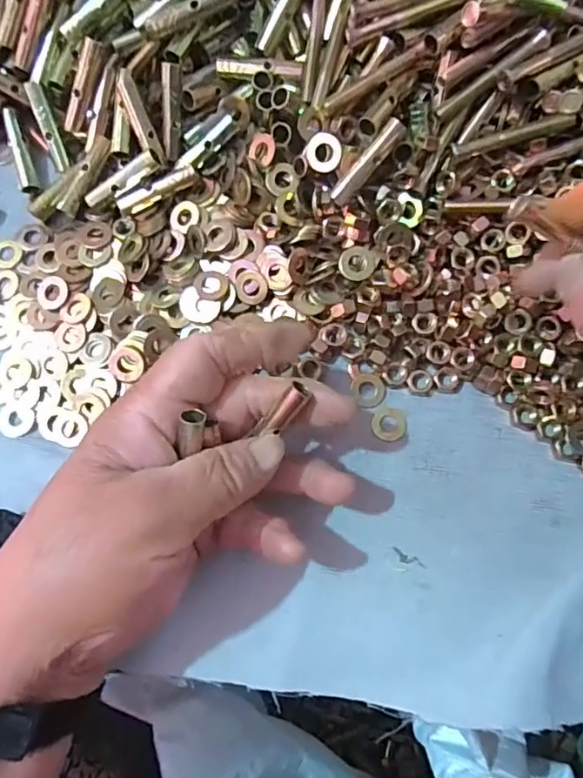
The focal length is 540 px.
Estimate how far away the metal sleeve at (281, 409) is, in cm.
21.1
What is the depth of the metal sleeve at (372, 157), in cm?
24.5
